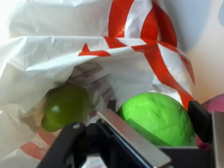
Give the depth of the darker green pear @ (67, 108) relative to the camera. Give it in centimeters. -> Somewhere near 25.0cm.
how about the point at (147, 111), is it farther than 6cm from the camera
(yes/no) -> yes
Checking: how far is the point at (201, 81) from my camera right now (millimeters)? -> Looks like 270mm.
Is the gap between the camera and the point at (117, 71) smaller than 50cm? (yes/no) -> yes
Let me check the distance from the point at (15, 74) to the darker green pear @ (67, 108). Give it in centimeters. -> Roughly 10.1cm in a straight line.
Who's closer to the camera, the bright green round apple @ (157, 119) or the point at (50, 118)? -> Pretty sure it's the bright green round apple @ (157, 119).
